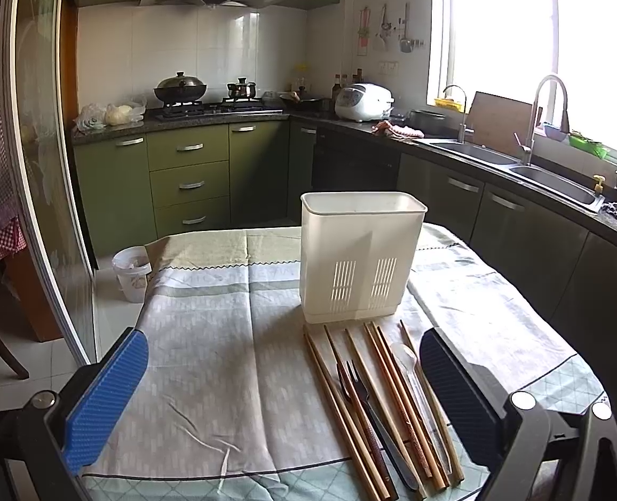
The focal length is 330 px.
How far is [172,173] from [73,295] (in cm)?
92.4

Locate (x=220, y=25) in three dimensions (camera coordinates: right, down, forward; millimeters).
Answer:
(-582, -1563, 1837)

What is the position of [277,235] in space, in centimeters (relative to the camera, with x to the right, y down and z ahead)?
(-6.0, -3.0, 63.6)

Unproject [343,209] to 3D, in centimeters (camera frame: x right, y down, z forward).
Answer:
(4.3, -5.0, 40.2)

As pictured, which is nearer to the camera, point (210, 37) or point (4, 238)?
point (4, 238)

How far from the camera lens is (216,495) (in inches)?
8.30

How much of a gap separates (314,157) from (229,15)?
1.268 meters

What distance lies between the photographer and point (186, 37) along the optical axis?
1.753 m

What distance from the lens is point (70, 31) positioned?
1235mm

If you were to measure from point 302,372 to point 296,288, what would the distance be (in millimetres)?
159

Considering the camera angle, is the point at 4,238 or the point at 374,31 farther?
the point at 374,31

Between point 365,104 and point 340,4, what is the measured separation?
0.983m

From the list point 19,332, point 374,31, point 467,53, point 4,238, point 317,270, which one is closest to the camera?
point 317,270

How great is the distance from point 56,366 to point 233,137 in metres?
1.494

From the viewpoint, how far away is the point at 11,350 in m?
0.998

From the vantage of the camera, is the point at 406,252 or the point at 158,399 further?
the point at 406,252

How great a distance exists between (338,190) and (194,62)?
1.341 m

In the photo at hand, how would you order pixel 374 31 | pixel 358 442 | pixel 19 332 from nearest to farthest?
pixel 358 442
pixel 19 332
pixel 374 31

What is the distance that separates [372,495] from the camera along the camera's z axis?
0.721ft

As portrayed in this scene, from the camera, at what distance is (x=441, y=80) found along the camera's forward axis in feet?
5.364

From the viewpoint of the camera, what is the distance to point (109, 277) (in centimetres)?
160.1

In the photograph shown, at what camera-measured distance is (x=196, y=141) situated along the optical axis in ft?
5.398

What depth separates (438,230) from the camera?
2.283 ft
